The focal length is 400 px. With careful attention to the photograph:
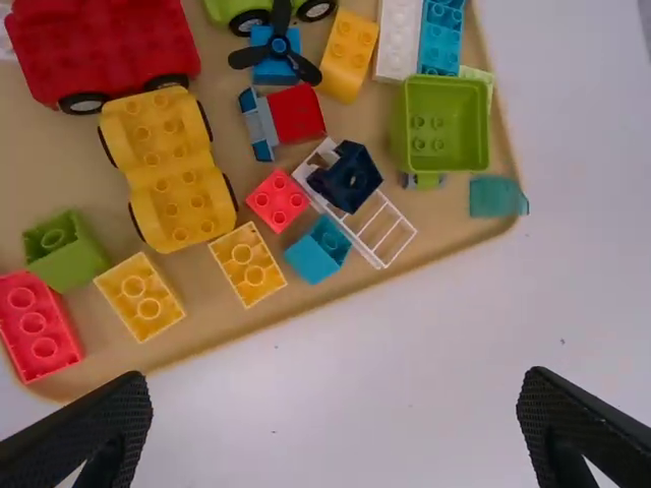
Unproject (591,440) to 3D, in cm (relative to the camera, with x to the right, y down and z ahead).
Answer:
(4.6, 3.4, 7.0)

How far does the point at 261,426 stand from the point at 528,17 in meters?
0.40

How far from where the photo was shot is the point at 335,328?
30.2 cm

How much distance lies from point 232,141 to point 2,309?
17.5 cm

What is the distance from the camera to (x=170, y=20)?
0.771ft

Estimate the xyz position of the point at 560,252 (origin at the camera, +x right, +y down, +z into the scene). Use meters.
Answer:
(0.207, 0.004, 0.360)

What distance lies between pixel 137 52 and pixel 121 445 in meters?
0.23

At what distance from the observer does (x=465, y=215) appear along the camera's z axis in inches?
12.84

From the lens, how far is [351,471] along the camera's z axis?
1.015ft

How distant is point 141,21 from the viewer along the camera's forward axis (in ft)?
0.76

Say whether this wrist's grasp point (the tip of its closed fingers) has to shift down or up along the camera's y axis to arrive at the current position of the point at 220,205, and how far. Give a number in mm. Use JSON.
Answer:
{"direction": "up", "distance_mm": 60}

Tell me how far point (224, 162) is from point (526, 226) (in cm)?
25.9

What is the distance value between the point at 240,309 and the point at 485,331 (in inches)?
8.14

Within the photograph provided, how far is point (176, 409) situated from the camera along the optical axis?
27.2cm

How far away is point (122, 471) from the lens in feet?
0.27

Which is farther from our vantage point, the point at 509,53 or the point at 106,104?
the point at 509,53

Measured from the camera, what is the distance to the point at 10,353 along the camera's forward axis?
9.22 inches

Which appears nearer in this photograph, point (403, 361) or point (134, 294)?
point (134, 294)

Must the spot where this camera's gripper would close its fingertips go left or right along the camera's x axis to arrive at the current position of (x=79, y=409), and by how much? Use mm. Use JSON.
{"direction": "left", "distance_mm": 47}

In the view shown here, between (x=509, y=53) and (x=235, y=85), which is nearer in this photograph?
(x=235, y=85)

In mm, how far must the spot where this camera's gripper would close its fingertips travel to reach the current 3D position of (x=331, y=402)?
224

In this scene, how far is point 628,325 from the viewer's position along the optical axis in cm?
38.6

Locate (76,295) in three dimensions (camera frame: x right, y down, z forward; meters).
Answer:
(-0.166, 0.031, 0.254)

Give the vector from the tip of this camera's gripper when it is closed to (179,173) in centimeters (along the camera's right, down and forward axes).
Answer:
(-9.6, -8.1, 15.0)

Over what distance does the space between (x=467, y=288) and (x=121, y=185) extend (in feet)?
0.89

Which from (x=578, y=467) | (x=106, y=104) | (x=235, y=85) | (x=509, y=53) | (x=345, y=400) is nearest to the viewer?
(x=578, y=467)

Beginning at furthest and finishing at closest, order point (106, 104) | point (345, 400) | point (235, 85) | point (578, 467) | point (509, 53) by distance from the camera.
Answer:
point (509, 53) > point (345, 400) > point (235, 85) > point (106, 104) > point (578, 467)
